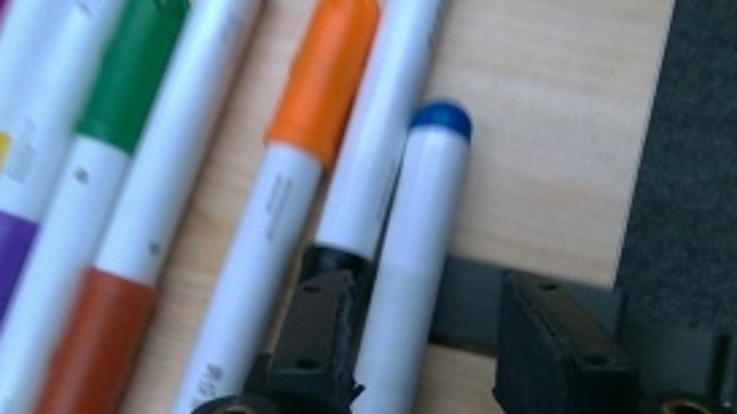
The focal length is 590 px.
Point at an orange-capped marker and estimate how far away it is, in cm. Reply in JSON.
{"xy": [302, 135], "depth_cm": 13.7}
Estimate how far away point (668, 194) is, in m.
0.80
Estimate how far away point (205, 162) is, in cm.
15.4
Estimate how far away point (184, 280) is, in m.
0.15
